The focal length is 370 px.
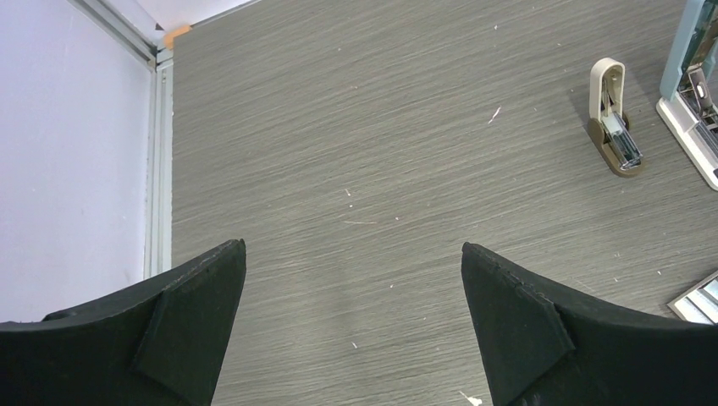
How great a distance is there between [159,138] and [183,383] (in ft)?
1.845

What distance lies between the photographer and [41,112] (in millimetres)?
446

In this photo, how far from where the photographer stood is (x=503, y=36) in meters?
0.433

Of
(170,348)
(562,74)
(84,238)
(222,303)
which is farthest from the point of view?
(84,238)

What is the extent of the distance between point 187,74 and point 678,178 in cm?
63.6

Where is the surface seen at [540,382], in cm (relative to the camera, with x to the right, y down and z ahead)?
(4.3, 4.2, 8.6)

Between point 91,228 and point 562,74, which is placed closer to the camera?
point 562,74

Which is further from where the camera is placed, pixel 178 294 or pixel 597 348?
pixel 178 294

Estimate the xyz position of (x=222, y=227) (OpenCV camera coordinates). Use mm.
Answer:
(-171, 27, 457)

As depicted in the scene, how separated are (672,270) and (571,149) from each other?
0.138m

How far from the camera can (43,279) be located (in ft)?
1.317

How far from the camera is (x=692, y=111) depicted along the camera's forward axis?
323 millimetres

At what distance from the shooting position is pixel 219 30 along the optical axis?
1.906 ft

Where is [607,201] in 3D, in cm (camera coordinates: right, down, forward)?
(23.6, -0.4, 34.4)

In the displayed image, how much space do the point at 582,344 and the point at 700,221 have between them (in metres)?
0.359

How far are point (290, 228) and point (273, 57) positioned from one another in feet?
0.863

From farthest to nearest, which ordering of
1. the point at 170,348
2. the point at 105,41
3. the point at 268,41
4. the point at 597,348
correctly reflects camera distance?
the point at 105,41, the point at 268,41, the point at 170,348, the point at 597,348

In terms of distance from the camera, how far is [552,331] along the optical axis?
0.081 metres

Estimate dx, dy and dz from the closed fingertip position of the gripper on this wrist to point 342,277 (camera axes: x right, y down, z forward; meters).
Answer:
(-0.015, 0.060, 0.243)

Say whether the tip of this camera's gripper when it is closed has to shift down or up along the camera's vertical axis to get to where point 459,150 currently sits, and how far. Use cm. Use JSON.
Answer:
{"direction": "up", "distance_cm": 7.8}

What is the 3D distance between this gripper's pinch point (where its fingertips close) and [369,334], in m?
0.243

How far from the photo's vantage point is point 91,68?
53.5cm

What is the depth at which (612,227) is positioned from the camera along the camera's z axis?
1.102 ft

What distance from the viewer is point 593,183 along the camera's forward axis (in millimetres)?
353

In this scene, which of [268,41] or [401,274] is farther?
[268,41]

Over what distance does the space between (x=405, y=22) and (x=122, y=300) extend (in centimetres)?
49.0

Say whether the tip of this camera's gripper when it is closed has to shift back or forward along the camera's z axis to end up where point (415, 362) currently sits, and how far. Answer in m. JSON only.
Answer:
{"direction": "forward", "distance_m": 0.196}
